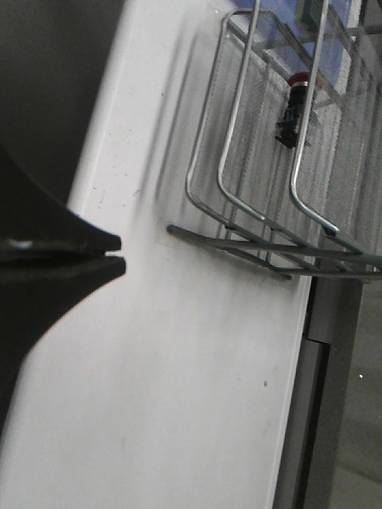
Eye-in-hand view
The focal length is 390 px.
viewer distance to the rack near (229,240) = 0.472 m
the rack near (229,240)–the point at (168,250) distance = 0.075 m
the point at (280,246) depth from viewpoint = 0.440 m
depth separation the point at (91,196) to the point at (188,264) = 0.101 m
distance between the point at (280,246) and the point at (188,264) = 0.114 m
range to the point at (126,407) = 0.423 m
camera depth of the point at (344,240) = 0.359 m
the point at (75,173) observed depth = 0.380 m
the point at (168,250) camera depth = 0.456 m
